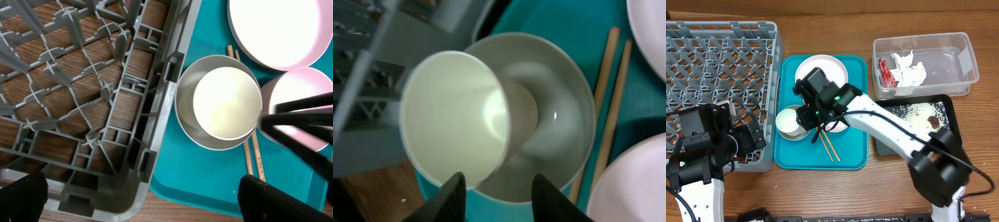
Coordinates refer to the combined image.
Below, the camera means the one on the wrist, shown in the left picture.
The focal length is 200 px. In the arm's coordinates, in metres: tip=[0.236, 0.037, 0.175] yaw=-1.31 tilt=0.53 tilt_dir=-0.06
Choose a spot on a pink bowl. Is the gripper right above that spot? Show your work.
Pink bowl: pixel (297, 93)
Where the gripper would land: (119, 142)
Offset right in the image ≈ 0.241 m
Offset up in the image ≈ 0.069 m
Image right, in the arm's axes = (cos(yaw), sin(yaw)) = (cos(-1.31), sin(-1.31)) = (0.258, -0.966)
Image up, in the arm's axes = (-sin(yaw), cos(yaw)) = (0.966, 0.258)
Move = offset right × image right + offset up × image up = 0.241 × (0.258, -0.966) + 0.069 × (0.966, 0.258) = (0.129, -0.215) m
New position = tip + move = (0.236, 0.037) + (0.129, -0.215) = (0.365, -0.178) m
Length of the move = √(0.129² + (-0.215)²) = 0.251 m
Lined up (within 0.02 m)? 0.251 ≥ 0.02, so no
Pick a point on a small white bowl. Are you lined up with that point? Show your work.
Small white bowl: pixel (183, 101)
Where the gripper would land: (119, 142)
Offset right in the image ≈ 0.068 m
Offset up in the image ≈ 0.051 m
Image right, in the arm's axes = (cos(yaw), sin(yaw)) = (cos(-1.31), sin(-1.31)) = (0.258, -0.966)
Image up, in the arm's axes = (-sin(yaw), cos(yaw)) = (0.966, 0.258)
Move = offset right × image right + offset up × image up = 0.068 × (0.258, -0.966) + 0.051 × (0.966, 0.258) = (0.067, -0.053) m
New position = tip + move = (0.236, 0.037) + (0.067, -0.053) = (0.303, -0.016) m
Length of the move = √(0.067² + (-0.053)²) = 0.085 m
Lined up (within 0.02 m)? 0.085 ≥ 0.02, so no
